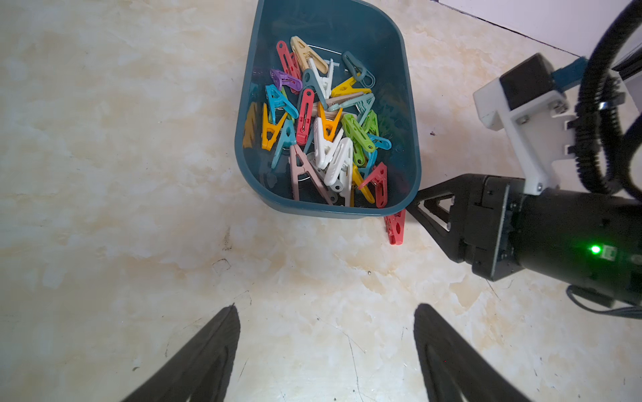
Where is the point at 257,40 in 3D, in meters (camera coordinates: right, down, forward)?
(-0.058, -0.129, 0.201)

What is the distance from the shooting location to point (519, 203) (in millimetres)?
152

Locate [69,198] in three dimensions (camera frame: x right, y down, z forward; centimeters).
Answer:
(-21.0, 0.3, 18.6)

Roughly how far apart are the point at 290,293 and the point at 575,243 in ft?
0.655

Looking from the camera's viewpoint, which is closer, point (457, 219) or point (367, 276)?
point (457, 219)

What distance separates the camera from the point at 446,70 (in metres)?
0.373

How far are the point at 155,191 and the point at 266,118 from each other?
4.79 inches

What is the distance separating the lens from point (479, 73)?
15.55 inches

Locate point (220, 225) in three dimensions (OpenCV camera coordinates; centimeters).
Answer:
(-9.5, 2.7, 20.9)

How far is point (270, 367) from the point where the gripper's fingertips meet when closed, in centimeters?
13.0

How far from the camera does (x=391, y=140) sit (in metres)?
0.240

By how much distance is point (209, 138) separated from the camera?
231mm

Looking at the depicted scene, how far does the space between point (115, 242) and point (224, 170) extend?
0.102 metres

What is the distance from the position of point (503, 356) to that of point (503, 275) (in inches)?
6.09

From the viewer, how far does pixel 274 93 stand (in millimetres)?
240

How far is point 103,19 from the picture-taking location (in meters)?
0.243

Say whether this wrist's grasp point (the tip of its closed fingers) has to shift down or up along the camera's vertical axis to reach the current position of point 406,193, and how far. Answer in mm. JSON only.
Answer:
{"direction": "up", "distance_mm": 51}

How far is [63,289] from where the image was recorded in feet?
0.552

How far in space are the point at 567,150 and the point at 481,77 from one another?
0.321 metres

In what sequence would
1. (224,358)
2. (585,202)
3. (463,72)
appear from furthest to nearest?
(463,72) → (585,202) → (224,358)

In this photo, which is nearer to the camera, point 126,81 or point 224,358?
point 224,358

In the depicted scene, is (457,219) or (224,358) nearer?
(224,358)

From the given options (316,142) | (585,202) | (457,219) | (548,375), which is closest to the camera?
(585,202)

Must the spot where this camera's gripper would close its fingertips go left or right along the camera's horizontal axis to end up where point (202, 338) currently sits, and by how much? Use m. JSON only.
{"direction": "left", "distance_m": 0.040}

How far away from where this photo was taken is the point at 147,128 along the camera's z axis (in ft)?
0.719

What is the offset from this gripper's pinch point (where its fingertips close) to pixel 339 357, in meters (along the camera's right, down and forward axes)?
(0.016, 0.085, 0.105)

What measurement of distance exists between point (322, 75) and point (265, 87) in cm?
8.7
